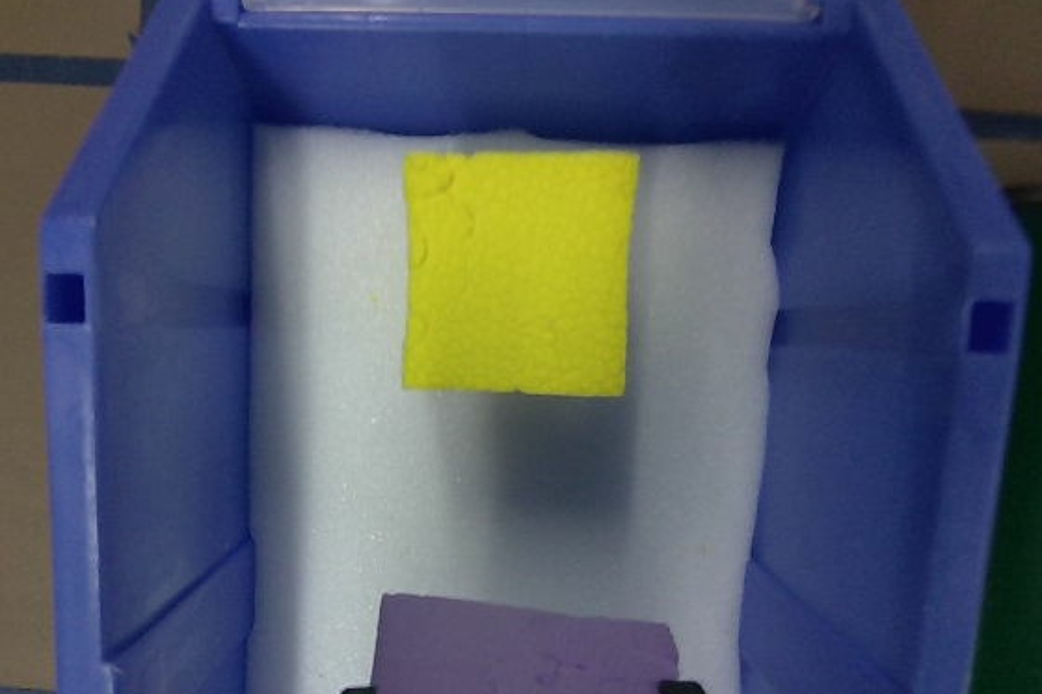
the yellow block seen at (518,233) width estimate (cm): 5.4
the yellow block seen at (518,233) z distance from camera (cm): 21.5
